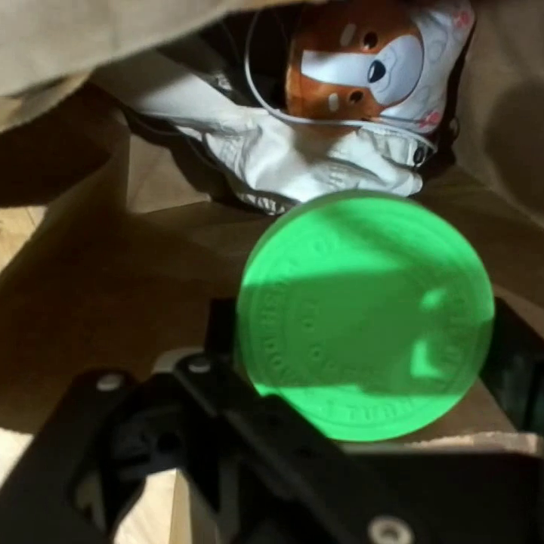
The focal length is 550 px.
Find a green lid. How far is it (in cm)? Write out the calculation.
Pixel: (365, 304)
Edge pixels: (256, 245), (471, 382)
Span in pixels = √((471 - 256)² + (382 - 245)²) = 255 px
True span ≈ 6.9 cm
Distance from the camera = focal length × true span / span in pixels = 550 × 6.9 / 255 = 14.9 cm
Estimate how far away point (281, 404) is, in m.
0.099
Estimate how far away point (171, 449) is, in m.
0.117
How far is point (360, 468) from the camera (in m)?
0.081
